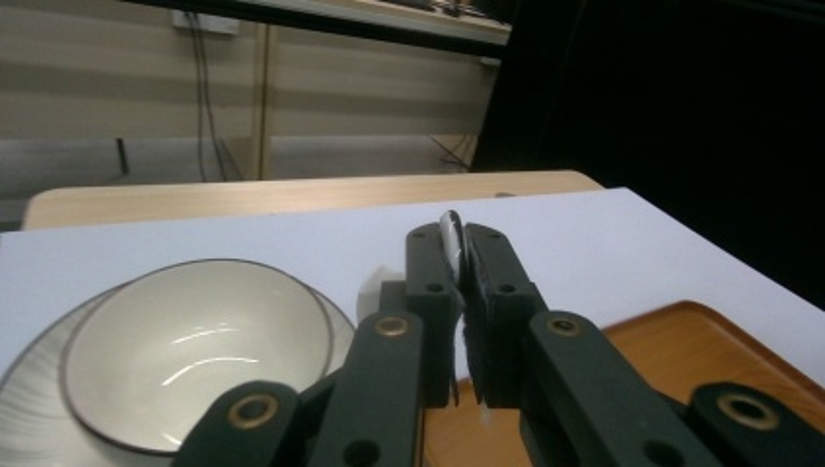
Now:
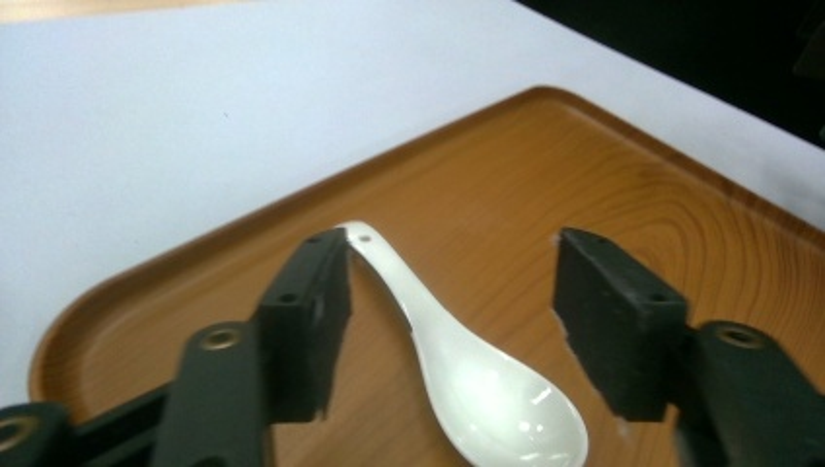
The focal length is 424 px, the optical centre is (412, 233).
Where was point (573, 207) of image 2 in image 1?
hidden
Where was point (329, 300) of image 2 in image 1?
on the gripper
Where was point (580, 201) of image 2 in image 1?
hidden
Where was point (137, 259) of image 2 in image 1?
hidden
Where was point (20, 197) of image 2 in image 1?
hidden
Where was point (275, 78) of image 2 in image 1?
hidden
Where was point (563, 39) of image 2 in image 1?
[707, 255]
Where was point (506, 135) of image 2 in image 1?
[659, 337]
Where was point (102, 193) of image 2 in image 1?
hidden
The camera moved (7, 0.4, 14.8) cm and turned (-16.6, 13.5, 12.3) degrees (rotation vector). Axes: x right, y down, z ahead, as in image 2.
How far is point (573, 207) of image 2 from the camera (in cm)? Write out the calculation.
In image 1: hidden, so can't triangulate
Depth by eye ≈ 25.9 cm
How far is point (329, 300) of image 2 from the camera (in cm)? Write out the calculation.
In image 1: it moves with the camera, so can't triangulate
Depth by eye ≈ 8.8 cm
